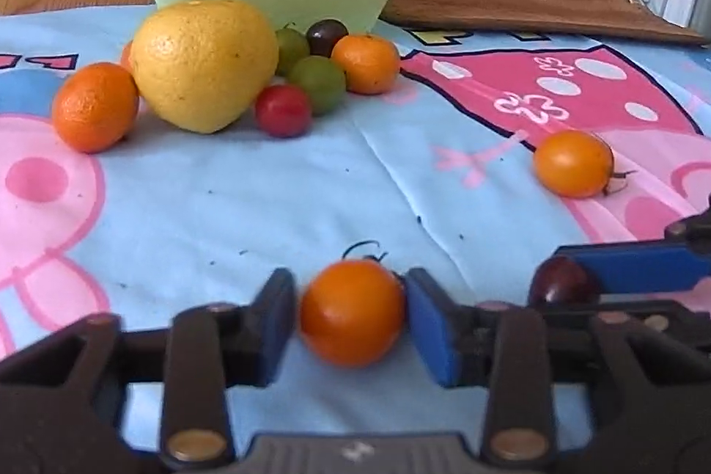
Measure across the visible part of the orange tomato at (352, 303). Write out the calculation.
Real size ≈ 3.0 cm
Opposite edges: (352, 259), (352, 367)
Size in the image = 367 - 259 = 108 px
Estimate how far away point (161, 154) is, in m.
0.227
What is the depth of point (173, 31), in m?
0.213
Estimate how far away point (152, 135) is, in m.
0.240
